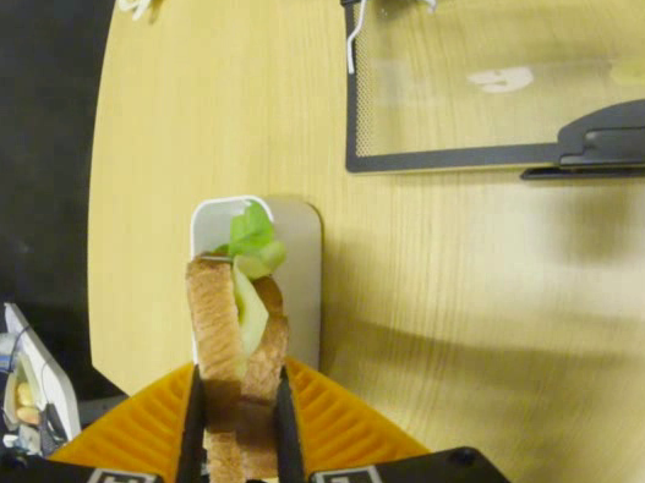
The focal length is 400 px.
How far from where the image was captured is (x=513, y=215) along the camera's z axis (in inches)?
7.59

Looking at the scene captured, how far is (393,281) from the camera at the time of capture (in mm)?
234

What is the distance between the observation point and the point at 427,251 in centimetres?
22.1

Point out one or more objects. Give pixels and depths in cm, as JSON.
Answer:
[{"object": "small white rectangular tray", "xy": [299, 253], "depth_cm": 24.1}, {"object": "sandwich", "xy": [236, 340], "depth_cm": 13.2}, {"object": "table", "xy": [548, 314], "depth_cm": 18.4}]

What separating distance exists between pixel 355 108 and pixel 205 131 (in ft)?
0.506

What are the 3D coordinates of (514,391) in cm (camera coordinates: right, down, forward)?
(11.7, 10.1, 19.3)

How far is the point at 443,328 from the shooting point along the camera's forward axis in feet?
0.715

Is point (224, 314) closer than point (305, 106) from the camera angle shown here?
Yes

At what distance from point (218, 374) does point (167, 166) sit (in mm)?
286

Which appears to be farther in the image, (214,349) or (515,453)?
(515,453)

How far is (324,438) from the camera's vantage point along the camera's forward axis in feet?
0.330

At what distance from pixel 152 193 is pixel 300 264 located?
0.705ft

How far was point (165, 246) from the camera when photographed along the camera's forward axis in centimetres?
36.2

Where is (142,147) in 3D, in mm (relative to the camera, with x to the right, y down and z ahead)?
(-189, -115, 377)

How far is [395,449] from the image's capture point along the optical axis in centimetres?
9.5

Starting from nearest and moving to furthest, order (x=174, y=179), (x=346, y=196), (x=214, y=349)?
(x=214, y=349), (x=346, y=196), (x=174, y=179)

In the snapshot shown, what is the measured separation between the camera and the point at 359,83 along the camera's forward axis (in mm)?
227

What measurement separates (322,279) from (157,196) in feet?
0.685
